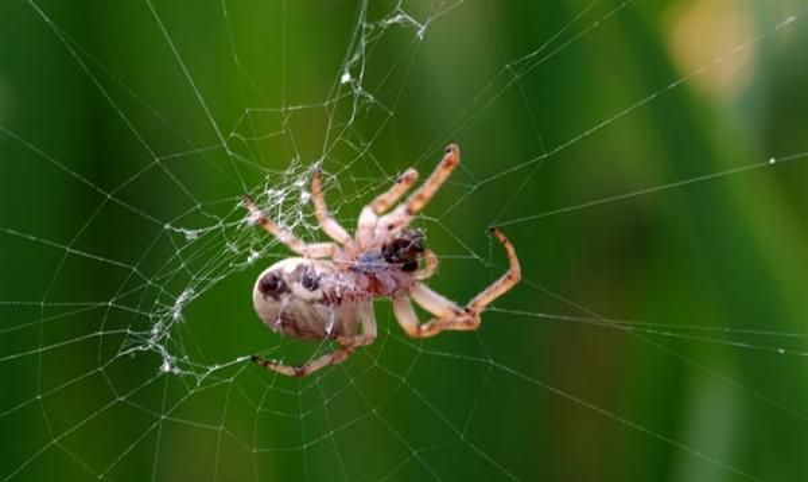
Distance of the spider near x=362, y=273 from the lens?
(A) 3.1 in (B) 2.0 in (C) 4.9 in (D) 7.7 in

(A) 3.1 in

